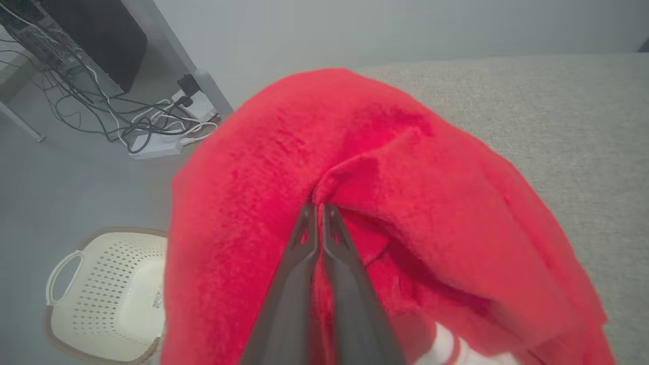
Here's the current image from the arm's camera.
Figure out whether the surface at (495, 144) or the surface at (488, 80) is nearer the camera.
The surface at (495, 144)
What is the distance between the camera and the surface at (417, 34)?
Around 0.469 metres
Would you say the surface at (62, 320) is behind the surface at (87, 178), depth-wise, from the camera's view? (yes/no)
No
